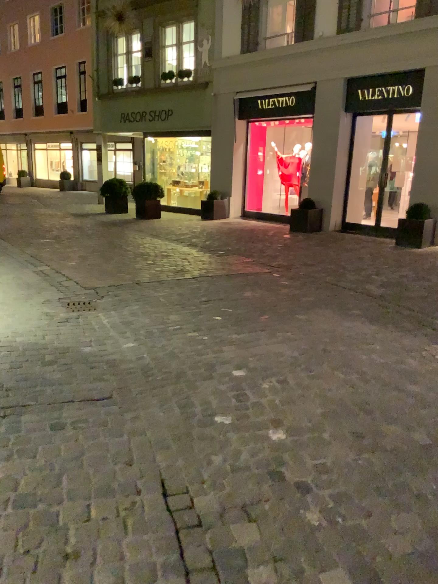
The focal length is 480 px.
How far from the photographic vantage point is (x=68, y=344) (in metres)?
3.49

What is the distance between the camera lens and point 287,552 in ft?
5.51

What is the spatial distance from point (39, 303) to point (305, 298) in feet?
8.51

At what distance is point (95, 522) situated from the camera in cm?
179

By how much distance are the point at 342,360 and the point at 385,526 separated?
162 centimetres

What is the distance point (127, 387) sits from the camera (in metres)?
2.87

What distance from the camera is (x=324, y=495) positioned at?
6.46 ft

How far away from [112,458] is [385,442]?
131 cm

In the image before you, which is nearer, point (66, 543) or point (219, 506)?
point (66, 543)

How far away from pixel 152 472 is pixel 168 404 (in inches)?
24.4

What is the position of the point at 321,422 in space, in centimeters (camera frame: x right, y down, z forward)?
(54, 72, 253)

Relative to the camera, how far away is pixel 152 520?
5.96 ft

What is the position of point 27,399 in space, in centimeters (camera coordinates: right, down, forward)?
(-105, 63, 265)

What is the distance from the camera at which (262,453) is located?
2244 millimetres

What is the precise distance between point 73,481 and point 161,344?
162 centimetres

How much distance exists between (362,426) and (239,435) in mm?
649

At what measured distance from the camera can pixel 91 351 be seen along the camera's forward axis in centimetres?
339

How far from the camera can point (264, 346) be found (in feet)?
11.7

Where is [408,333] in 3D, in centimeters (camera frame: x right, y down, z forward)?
(158, 39, 400)
